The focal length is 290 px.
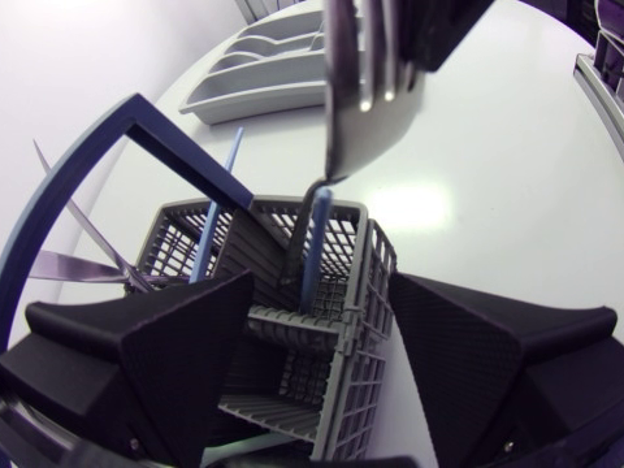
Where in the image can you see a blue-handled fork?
(359, 109)

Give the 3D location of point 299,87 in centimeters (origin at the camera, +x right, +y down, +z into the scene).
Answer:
(-1.6, -17.8, 32.8)

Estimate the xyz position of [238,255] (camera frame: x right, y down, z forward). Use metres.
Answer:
(-0.041, 0.012, 0.162)

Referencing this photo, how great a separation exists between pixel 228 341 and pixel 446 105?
335mm

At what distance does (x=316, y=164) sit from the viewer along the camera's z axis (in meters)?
0.32

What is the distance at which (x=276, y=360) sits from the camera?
0.21m

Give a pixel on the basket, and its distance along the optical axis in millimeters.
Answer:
[310, 378], 209 millimeters

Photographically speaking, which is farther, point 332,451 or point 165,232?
point 165,232

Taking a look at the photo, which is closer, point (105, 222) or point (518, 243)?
point (518, 243)

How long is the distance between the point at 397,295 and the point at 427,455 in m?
0.16

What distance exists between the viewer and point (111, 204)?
46.8 centimetres

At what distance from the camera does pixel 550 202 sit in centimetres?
20.4

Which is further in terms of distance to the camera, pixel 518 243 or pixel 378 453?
pixel 518 243

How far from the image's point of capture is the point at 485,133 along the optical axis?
10.29 inches

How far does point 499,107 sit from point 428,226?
0.18 metres

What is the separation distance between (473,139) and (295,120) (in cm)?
22.8

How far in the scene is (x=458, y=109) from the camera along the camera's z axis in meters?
0.29

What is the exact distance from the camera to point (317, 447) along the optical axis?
9.1cm

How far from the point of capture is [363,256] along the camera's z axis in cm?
12.8
